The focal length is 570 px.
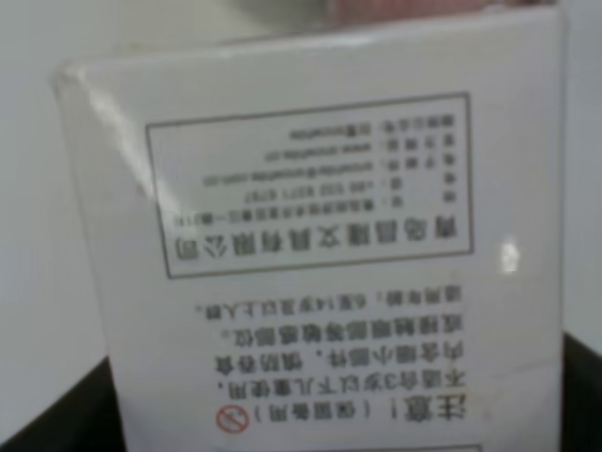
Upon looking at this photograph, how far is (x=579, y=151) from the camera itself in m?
0.29

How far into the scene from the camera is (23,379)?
0.34 meters

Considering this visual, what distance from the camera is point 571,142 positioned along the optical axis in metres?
0.29

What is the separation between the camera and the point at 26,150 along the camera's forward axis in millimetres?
325

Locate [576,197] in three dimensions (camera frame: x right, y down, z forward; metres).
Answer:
(0.139, -0.012, 0.291)

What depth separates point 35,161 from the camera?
0.32 meters

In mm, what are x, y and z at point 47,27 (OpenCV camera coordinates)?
(-138, -106, 317)

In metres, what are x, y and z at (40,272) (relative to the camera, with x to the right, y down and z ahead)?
(-0.148, 0.029, 0.330)

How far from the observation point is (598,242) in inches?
11.33

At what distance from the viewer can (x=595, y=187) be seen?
0.944ft

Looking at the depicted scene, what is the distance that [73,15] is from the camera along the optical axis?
311mm

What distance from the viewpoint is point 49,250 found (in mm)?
327
